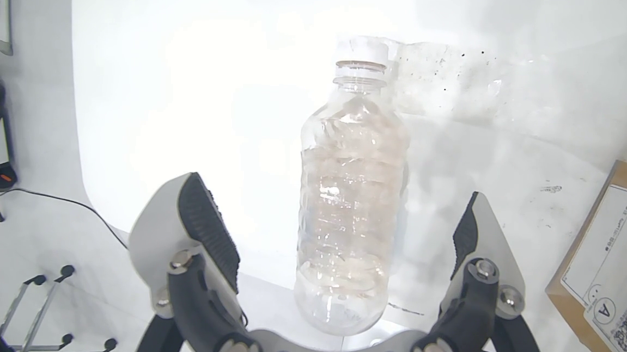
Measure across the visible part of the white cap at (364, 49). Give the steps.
Real span ≈ 2.8 cm
Opposite edges: (337, 47), (388, 52)
Span in pixels = √((388 − 337)² + (52 − 47)²) = 51 px
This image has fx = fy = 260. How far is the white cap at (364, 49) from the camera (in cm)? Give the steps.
Distance from the camera = focal length × real span / span in pixels = 260 × 2.8 / 51 = 14.3 cm
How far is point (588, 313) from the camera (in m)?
0.145
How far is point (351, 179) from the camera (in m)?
0.137
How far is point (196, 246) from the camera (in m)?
0.090
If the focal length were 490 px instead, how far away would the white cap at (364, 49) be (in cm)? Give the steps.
Distance from the camera = focal length × real span / span in pixels = 490 × 2.8 / 51 = 26.9 cm
